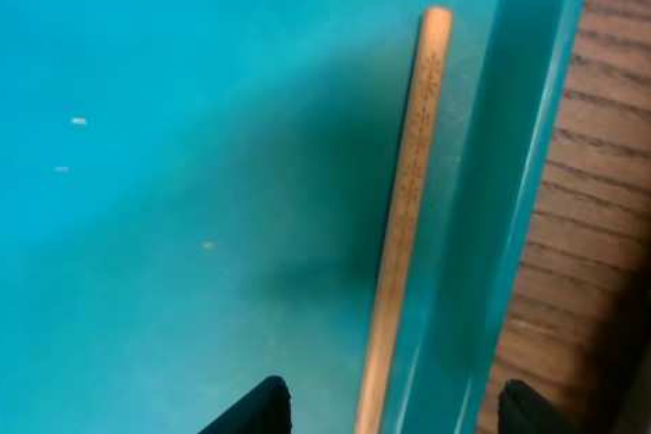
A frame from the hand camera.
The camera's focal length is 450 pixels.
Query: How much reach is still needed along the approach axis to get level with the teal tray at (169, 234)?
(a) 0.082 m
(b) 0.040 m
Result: b
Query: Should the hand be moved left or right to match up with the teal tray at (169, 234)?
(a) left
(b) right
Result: a
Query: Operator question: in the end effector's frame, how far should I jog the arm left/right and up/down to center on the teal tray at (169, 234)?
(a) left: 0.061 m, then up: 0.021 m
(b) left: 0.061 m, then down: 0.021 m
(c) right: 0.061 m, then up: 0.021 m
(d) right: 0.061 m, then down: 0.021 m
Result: a
